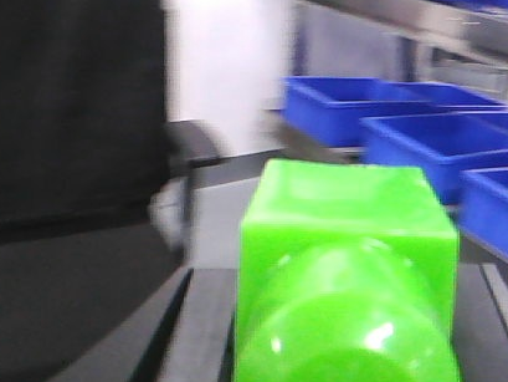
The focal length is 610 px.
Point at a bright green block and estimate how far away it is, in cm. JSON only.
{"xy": [345, 296], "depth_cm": 8.0}
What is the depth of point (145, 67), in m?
1.406
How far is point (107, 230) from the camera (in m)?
1.398
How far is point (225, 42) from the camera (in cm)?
231.7
